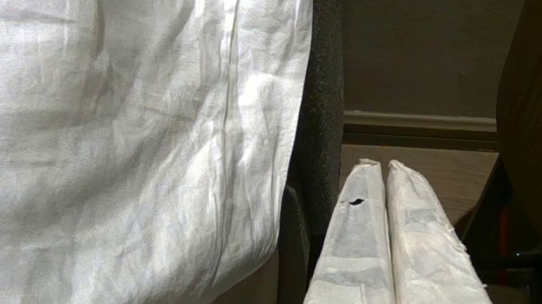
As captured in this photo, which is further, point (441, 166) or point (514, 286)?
point (441, 166)

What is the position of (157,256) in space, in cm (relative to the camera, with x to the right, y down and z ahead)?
(-4.1, 3.8, 18.9)

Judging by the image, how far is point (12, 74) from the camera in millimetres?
168

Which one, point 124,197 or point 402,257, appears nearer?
point 402,257

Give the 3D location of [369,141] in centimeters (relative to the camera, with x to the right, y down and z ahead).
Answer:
(18.7, -2.0, 94.3)

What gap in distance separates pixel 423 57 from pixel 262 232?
1.969 feet

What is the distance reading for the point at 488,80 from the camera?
0.770 meters

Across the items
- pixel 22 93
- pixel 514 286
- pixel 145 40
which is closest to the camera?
pixel 22 93

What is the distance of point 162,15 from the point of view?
0.226 meters

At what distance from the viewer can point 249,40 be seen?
25.2 centimetres

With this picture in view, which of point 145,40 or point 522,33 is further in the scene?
point 522,33

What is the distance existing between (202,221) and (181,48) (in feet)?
0.249

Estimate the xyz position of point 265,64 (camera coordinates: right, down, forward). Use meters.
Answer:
(-0.001, -0.042, 0.255)

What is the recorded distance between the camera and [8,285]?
153mm

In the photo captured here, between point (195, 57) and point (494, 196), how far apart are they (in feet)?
1.365

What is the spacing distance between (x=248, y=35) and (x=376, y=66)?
575mm

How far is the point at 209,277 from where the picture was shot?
20.7 cm

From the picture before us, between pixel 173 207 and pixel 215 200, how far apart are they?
19 millimetres

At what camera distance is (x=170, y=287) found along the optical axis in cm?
18.7

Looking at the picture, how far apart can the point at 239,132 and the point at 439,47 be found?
1.899 ft

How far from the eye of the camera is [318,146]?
52.2cm

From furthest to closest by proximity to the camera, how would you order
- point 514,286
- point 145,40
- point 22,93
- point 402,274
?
point 514,286
point 145,40
point 22,93
point 402,274

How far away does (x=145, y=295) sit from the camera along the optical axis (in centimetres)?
17.9
